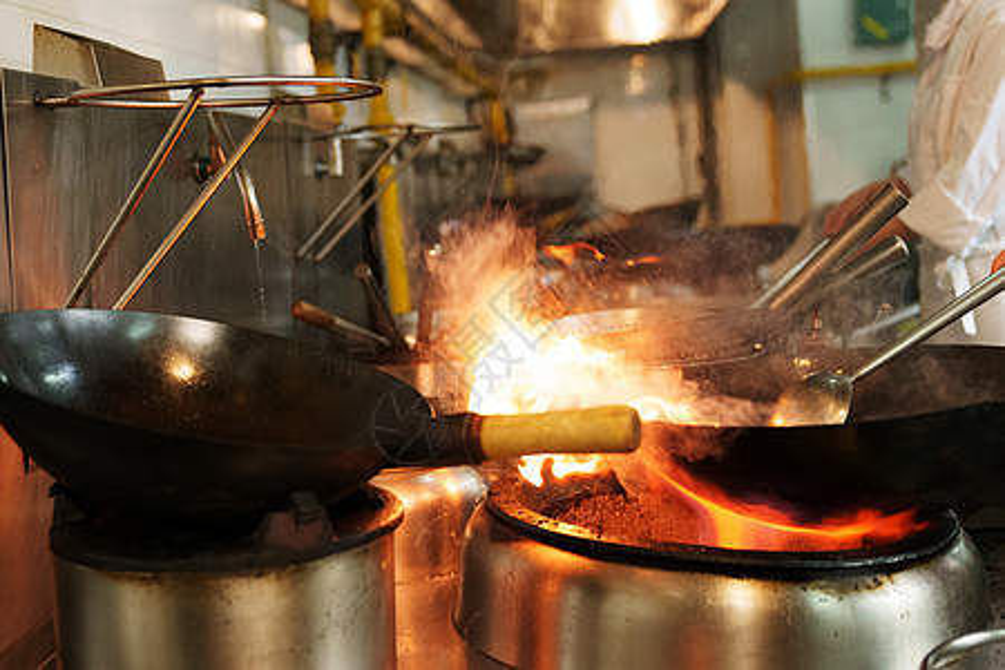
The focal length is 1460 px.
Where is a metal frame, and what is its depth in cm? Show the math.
Position in the image: (383, 159)
Endpoints: (300, 257), (418, 126)
Apparent size = √((418 - 300)² + (257 - 126)²) = 176 px
Real size ≈ 28.1 cm
Depth = focal length × real size / apparent size = 1460 × 28.1 / 176 = 233.1 cm
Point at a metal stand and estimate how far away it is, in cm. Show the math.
Position in the image: (177, 130)
Endpoints: (65, 304), (365, 81)
Apparent size = √((365 - 65)² + (304 - 81)²) = 374 px
Real size ≈ 36.4 cm
Depth = focal length × real size / apparent size = 1460 × 36.4 / 374 = 142.1 cm
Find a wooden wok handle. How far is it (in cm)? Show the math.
Position in the image: (559, 432)
Endpoints: (474, 436), (639, 427)
Apparent size = √((639 - 474)² + (436 - 427)²) = 165 px
Real size ≈ 11.9 cm
Depth = focal length × real size / apparent size = 1460 × 11.9 / 165 = 105.3 cm
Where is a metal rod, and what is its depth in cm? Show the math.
Position in the image: (135, 195)
Endpoints: (68, 307), (199, 90)
Apparent size = √((199 - 68)² + (307 - 90)²) = 253 px
Real size ≈ 23.1 cm
Depth = focal length × real size / apparent size = 1460 × 23.1 / 253 = 133.3 cm
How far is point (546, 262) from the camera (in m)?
2.58
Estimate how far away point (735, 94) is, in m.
2.77
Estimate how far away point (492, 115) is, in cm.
265.1
